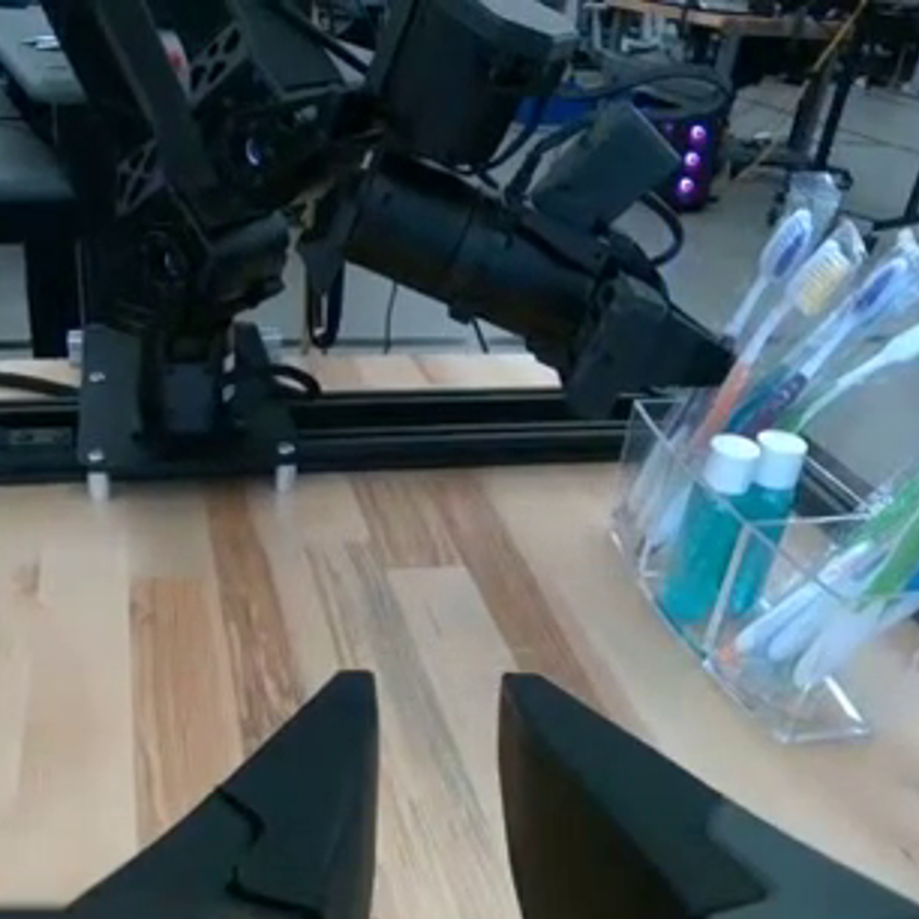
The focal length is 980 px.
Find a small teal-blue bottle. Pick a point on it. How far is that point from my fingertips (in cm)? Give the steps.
Where the fingertips would meet: pixel (442, 709), depth ~ 10.9 cm
Small teal-blue bottle: pixel (710, 530), depth ~ 46.0 cm
Ahead = object depth - fingertip depth = 46.0 - 10.9 = 35.1 cm
Right of the fingertips ~ 16.1 cm
Down from the fingertips ~ -2.5 cm
Distance = sqrt(ahead**2 + right**2 + down**2) = sqrt(35.1**2 + 16.1**2 + (-2.5)**2) = 38.7 cm
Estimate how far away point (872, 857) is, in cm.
37.3
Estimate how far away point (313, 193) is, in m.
0.439
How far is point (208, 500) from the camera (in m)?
0.560
